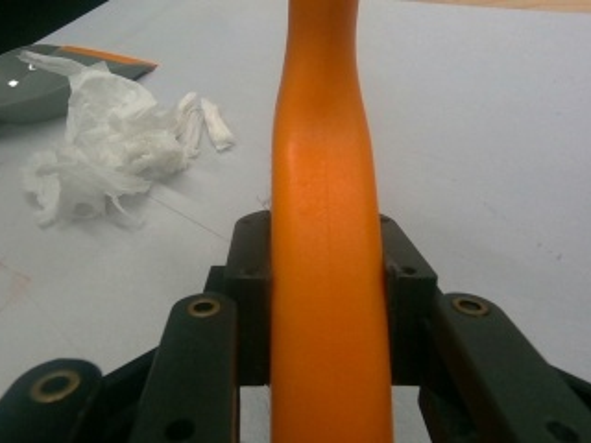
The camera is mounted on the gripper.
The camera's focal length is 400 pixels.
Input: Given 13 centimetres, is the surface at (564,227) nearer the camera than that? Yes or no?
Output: No.
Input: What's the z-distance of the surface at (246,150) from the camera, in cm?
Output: 27.8 centimetres.
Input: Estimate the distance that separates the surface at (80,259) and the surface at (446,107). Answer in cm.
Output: 25.3 centimetres.
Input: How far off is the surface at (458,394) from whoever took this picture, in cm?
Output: 6.4 centimetres.
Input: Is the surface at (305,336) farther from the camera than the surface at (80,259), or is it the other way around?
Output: The surface at (80,259).
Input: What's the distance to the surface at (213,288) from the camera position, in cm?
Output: 8.2 centimetres.
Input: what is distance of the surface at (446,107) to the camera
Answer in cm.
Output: 27.0 centimetres.
